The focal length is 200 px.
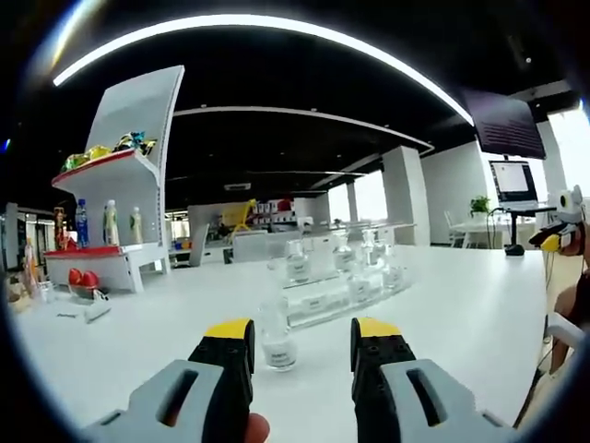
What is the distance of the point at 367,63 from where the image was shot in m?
1.774

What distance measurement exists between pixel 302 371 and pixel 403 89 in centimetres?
343.4

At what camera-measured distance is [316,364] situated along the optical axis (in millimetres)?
209

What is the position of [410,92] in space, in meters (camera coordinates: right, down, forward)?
(1.763, -2.110, 2.230)

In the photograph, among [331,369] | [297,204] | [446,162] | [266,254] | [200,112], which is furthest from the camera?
[297,204]

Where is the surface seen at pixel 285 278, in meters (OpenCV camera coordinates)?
(-0.031, 0.107, 0.376)

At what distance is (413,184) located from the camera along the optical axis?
3931 millimetres

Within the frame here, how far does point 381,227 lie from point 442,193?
267.8 centimetres

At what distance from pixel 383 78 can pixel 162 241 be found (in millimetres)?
3117

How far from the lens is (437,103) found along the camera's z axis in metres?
2.336

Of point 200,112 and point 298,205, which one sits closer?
point 200,112

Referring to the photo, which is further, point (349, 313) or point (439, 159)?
point (439, 159)

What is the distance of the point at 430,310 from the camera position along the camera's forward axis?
28.4 cm

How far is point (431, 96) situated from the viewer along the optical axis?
7.195 ft

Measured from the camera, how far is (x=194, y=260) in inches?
58.80

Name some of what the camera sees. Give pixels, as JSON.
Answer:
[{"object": "clear rack", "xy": [343, 295]}, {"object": "white table", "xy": [460, 305]}, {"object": "small clear bottle", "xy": [277, 340]}]

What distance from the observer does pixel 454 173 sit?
3.707m

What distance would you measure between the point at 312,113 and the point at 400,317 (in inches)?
123.88
